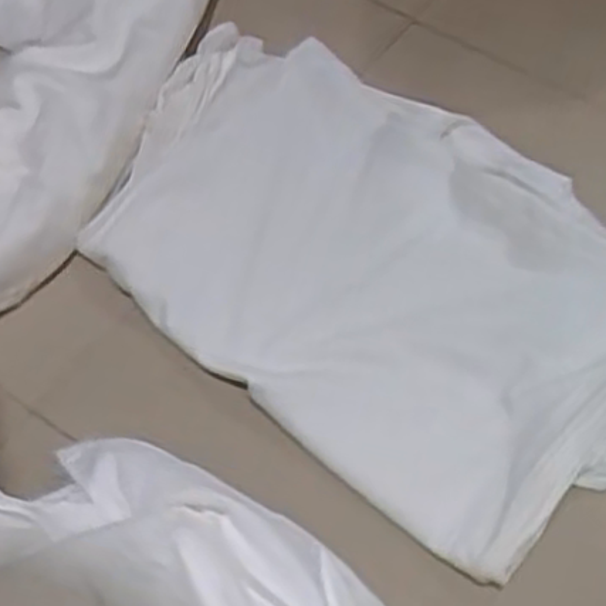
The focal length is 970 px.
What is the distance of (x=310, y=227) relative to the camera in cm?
87.7

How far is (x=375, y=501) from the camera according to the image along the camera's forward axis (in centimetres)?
76.2

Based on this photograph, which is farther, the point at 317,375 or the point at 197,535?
the point at 317,375

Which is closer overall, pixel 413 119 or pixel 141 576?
pixel 141 576

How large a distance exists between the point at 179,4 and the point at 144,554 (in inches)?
27.39

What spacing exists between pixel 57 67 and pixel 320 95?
0.252 meters

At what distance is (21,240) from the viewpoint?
0.836m

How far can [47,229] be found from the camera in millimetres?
845

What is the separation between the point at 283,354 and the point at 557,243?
0.260 m

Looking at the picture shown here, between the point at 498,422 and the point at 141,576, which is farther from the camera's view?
the point at 498,422

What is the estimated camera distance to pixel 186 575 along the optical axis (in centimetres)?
41.5

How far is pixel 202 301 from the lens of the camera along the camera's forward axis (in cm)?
84.0

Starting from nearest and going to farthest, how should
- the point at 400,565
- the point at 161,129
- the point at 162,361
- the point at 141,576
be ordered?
1. the point at 141,576
2. the point at 400,565
3. the point at 162,361
4. the point at 161,129

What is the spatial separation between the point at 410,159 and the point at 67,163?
0.316 meters

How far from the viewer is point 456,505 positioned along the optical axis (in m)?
0.735

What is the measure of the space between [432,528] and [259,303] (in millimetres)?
239

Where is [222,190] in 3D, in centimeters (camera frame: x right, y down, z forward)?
(-7.5, -10.4, 89.7)

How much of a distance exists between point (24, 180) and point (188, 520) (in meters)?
0.518

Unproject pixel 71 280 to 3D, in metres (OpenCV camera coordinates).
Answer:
(-0.209, -0.021, 0.885)

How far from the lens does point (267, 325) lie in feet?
2.709

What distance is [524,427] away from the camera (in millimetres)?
770

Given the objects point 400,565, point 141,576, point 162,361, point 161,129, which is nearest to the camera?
point 141,576

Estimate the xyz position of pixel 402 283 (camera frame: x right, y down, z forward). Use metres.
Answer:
(0.087, -0.018, 0.848)
